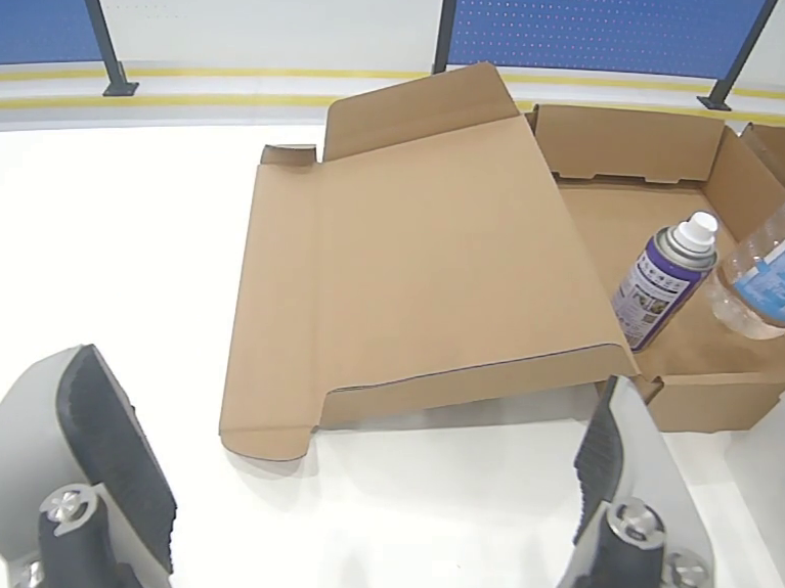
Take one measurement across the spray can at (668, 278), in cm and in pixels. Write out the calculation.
Real size ≈ 4.4 cm
Edges: (640, 254), (690, 296)
Apparent size = √((690 − 640)² + (296 − 254)²) = 65 px
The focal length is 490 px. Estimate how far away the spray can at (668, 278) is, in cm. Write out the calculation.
Depth = focal length × real size / apparent size = 490 × 4.4 / 65 = 33.2 cm
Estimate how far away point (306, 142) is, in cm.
52.5
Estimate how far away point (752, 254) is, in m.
0.300
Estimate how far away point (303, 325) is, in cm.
37.7
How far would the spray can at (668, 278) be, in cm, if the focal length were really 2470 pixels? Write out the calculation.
Depth = focal length × real size / apparent size = 2470 × 4.4 / 65 = 167.2 cm
